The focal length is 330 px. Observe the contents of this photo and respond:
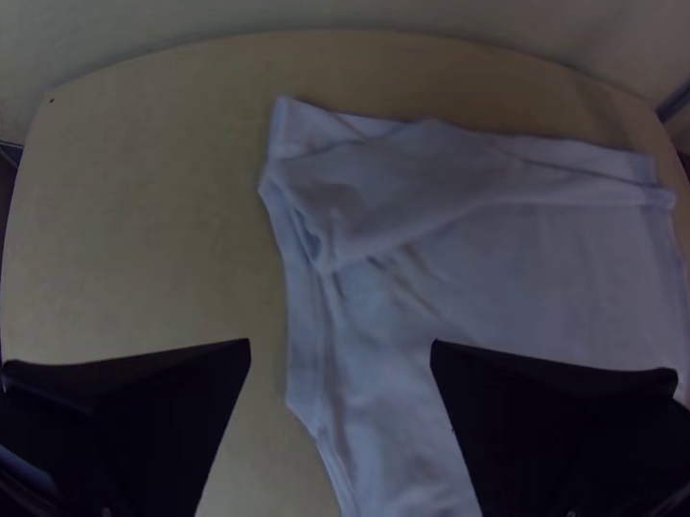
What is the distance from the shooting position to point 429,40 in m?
0.375

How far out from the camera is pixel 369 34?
35.7 cm

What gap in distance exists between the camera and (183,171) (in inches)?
10.19

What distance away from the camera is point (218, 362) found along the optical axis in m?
0.082

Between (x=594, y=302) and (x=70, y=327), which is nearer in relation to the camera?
(x=70, y=327)

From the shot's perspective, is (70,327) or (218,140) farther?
(218,140)

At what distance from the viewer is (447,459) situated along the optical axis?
21.5 cm

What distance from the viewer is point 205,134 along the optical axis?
0.273m

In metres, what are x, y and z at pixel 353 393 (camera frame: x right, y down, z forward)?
(0.006, 0.097, 0.224)

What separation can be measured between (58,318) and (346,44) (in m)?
0.421

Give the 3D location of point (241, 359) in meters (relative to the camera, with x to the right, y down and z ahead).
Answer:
(-0.033, 0.032, 0.098)

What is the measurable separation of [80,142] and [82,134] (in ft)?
0.034

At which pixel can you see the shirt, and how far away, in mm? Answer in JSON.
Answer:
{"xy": [554, 278], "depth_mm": 280}

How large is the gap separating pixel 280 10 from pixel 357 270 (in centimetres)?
32.2

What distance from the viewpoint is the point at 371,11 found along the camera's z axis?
0.332 m

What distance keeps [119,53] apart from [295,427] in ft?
1.506

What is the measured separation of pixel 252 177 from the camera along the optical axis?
0.266 metres

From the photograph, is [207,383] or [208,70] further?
[208,70]
